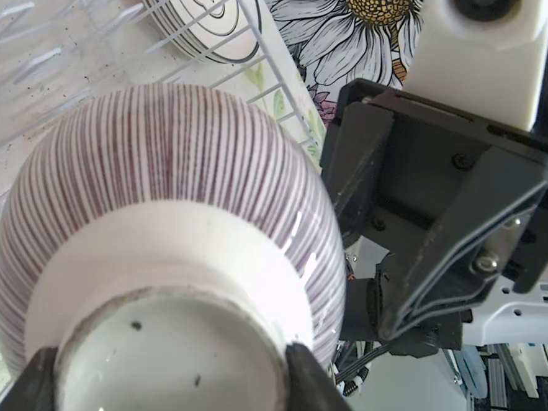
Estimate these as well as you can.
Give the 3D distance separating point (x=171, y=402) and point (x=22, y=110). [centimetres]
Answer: 24 centimetres
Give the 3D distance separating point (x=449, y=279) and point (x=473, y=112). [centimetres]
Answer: 7 centimetres
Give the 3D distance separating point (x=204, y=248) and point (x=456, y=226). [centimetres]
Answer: 10 centimetres
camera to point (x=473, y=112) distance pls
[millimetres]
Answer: 205 millimetres
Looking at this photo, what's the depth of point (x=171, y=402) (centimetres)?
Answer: 9 centimetres
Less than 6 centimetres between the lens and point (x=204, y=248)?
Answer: nope
